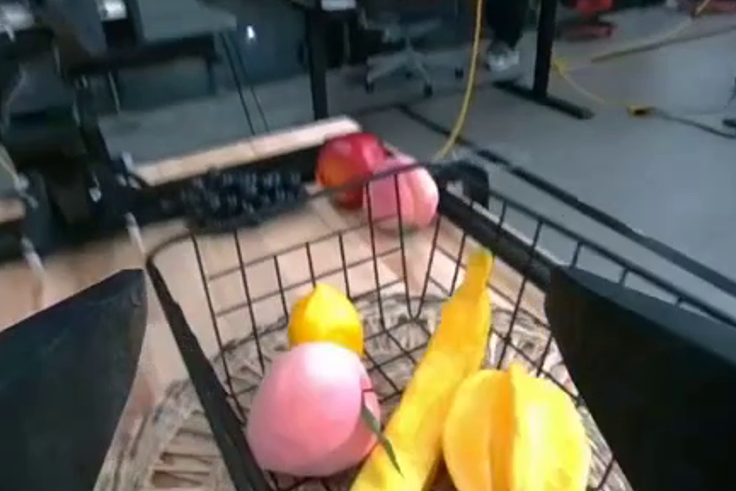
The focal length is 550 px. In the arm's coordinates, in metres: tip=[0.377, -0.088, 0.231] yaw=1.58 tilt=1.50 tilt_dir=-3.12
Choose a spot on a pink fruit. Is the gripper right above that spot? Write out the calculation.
Pink fruit: at (309, 432)
Where the gripper would land: below the image
Error right in the image: about -0.023 m
Error up in the image: about 0.116 m
Image right, in the arm's axes = (cos(yaw), sin(yaw)) = (cos(1.58), sin(1.58)) = (-0.009, 1.000)
Image up, in the arm's axes = (-sin(yaw), cos(yaw)) = (-1.000, -0.009)
Move = error right * image right + error up * image up = -0.023 * (-0.009, 1.000) + 0.116 * (-1.000, -0.009) = (-0.116, -0.024) m
Target = tip + move = (0.377, -0.088) + (-0.116, -0.024) = (0.261, -0.112) m
Length of the move = sqrt((-0.116)^2 + (-0.024)^2) = 0.118 m
Lined up (within 0.02 m)? 0.118 >= 0.02, so no
